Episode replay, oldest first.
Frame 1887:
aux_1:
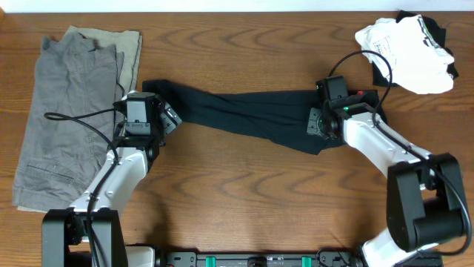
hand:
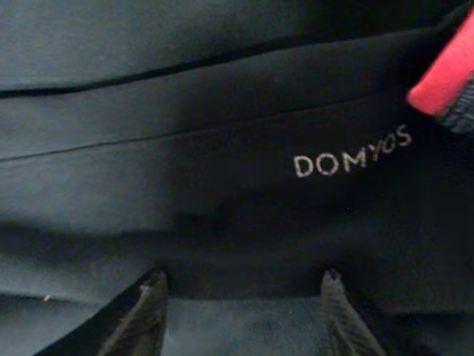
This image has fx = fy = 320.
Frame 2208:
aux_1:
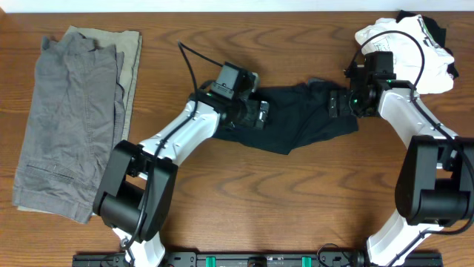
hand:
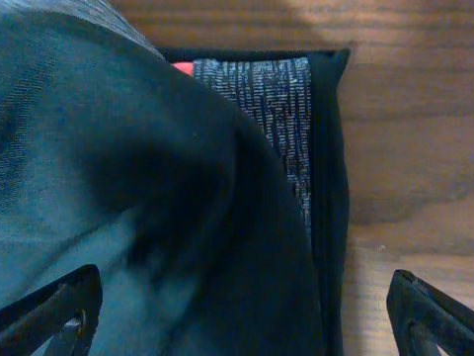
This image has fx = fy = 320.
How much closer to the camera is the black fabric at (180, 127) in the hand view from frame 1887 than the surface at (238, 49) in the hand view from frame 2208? 2.2 centimetres
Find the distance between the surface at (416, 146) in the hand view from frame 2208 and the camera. 11.3 centimetres
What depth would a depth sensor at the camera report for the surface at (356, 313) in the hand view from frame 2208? 12.4 centimetres
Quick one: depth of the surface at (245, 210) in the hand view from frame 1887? 9.8 centimetres
